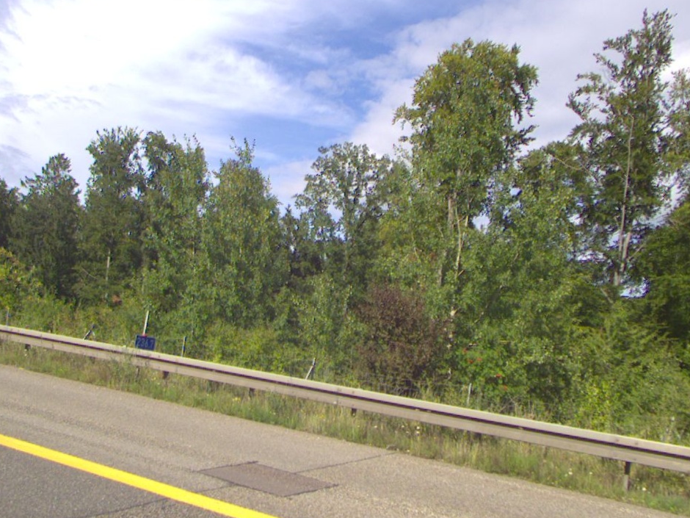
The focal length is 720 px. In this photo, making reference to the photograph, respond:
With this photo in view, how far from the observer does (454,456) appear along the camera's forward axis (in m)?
10.2

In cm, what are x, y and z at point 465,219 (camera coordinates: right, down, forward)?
(351, -111, 2221)

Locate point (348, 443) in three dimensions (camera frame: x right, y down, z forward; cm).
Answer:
(4, 254, 1025)

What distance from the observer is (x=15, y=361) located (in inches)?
572

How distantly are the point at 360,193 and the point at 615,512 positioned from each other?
68197 millimetres

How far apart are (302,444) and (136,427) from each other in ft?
7.20

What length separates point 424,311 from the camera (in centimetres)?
1964

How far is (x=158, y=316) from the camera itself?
28.9 m

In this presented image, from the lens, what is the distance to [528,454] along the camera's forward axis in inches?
391

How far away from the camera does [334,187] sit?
76.1 m

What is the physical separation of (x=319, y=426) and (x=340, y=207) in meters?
66.1

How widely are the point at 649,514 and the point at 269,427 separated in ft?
16.9

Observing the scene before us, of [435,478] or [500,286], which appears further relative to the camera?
[500,286]

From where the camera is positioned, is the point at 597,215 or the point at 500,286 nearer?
the point at 500,286

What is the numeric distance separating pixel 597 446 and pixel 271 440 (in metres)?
4.24

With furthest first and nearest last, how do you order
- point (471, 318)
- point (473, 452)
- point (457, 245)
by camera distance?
point (457, 245)
point (471, 318)
point (473, 452)

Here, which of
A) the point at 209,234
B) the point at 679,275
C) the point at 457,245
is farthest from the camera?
the point at 679,275

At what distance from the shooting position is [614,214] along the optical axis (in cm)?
5297

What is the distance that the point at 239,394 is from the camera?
13.6 metres

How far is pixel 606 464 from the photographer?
9.71 m

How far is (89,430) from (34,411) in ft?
4.42

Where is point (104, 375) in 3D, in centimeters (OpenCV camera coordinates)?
(-455, 211, 1323)

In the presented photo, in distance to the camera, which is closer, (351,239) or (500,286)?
(500,286)
